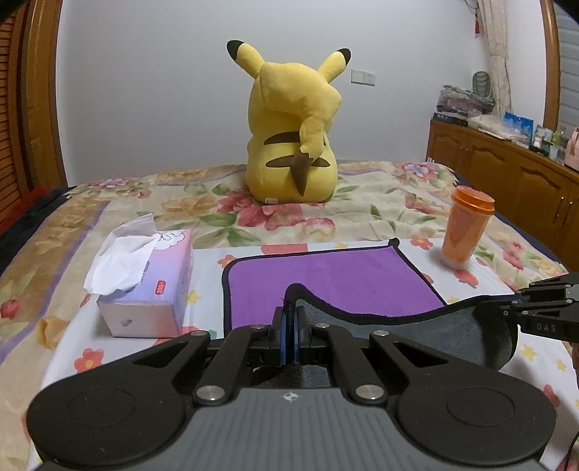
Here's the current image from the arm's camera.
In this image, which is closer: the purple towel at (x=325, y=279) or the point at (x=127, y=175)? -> Out of the purple towel at (x=325, y=279) and the point at (x=127, y=175), closest to the camera is the purple towel at (x=325, y=279).
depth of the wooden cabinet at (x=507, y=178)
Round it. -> The distance from the camera to the wooden cabinet at (x=507, y=178) is 108cm.
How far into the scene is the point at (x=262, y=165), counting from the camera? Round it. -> Seen from the camera, the point at (x=262, y=165) lies at a depth of 60cm.
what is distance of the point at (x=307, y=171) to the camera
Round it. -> Relative to the camera, the point at (x=307, y=171) sits at a depth of 59cm.
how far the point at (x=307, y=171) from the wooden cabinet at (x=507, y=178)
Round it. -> The Euclidean distance from the point at (x=307, y=171) to the wooden cabinet at (x=507, y=178) measures 125cm.
